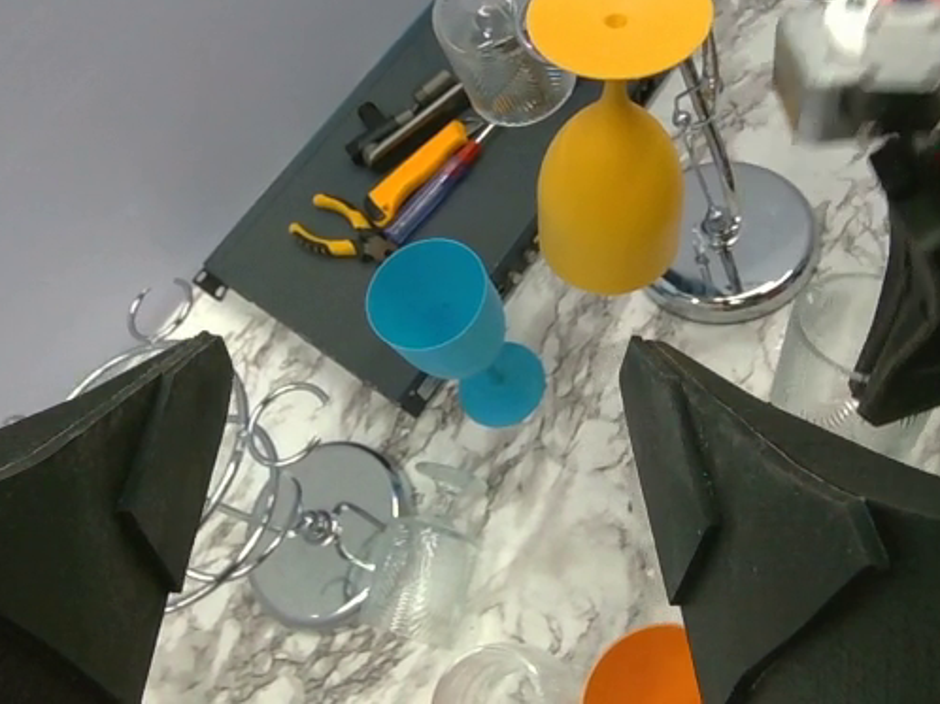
Input: To remove the part of the dark tool tray seen at <310, 293> from the shot by discarding one half, right or left, which half goes?
Output: left
Input: If the dark tool tray seen at <310, 293> were knocked straight sideways toward the closer of the photo's left and right edges, which edge would it head for, right or left?
Output: left
